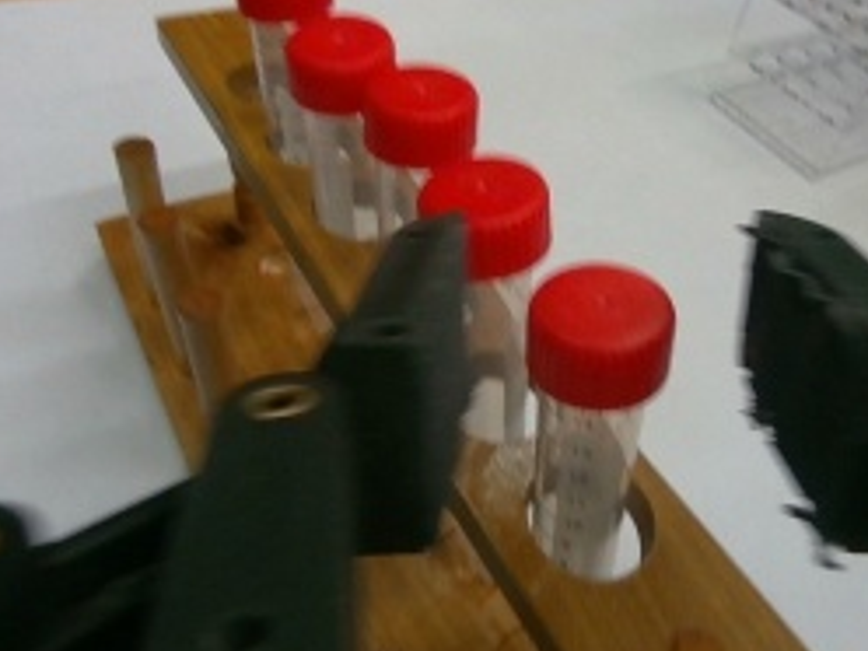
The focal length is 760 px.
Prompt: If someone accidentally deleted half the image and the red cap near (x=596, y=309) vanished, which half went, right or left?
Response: right

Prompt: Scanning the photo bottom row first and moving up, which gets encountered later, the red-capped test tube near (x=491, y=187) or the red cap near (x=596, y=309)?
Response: the red-capped test tube

